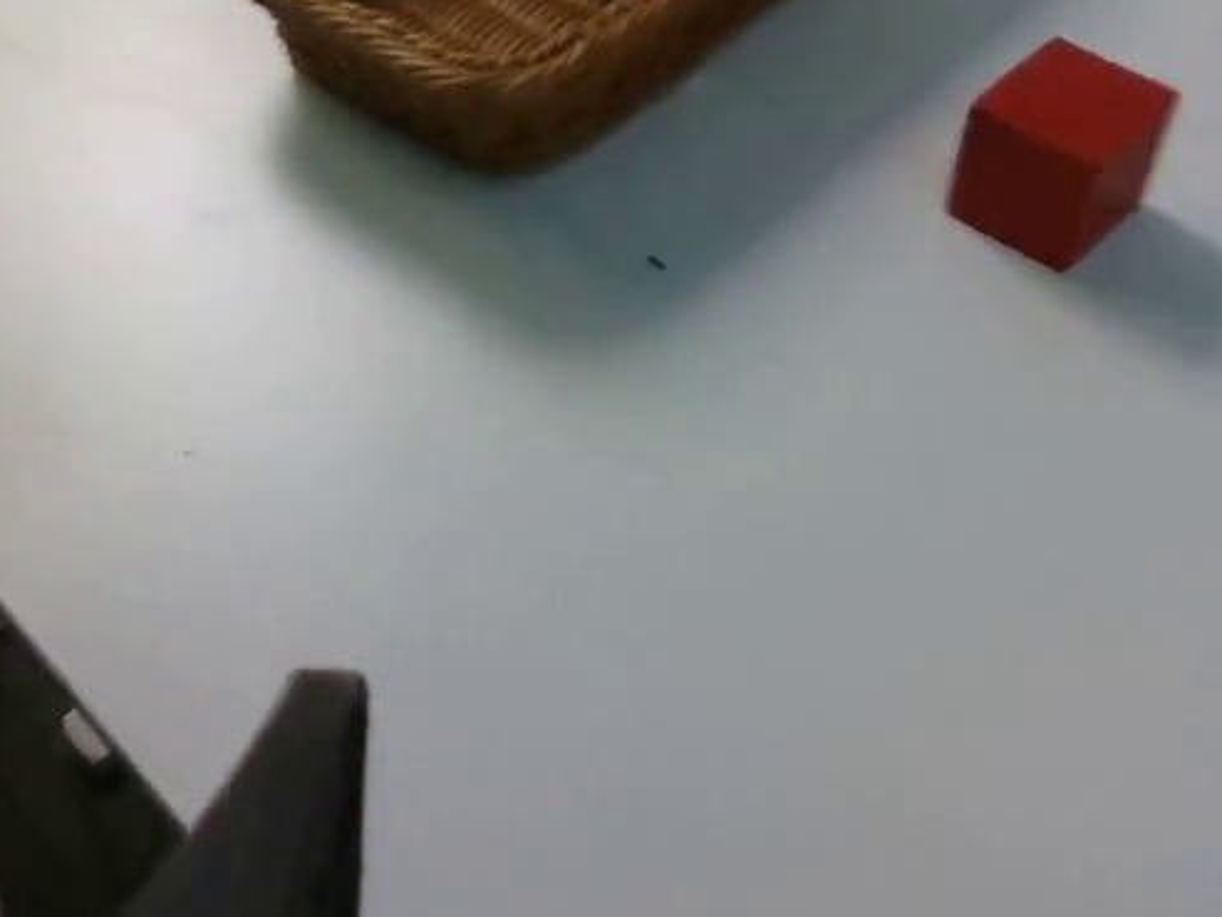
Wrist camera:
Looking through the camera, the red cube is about 19.6 inches away.
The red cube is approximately 2.8 inches in width.
